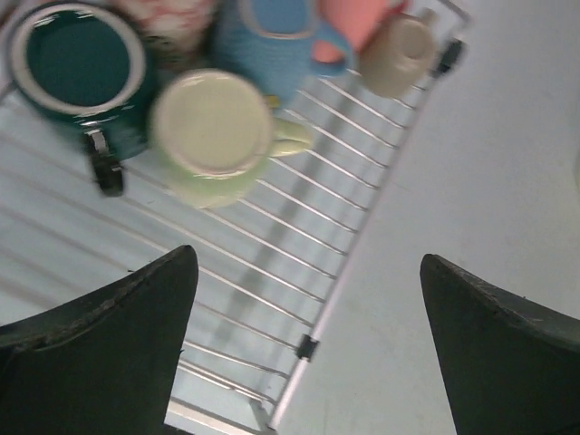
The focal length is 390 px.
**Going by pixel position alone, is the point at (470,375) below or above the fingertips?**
below

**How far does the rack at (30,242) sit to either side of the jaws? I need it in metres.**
left: 0.238

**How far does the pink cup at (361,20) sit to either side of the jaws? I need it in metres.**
right: 0.042

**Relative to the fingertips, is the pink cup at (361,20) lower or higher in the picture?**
higher

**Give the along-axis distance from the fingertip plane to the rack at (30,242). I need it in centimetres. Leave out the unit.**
11.4

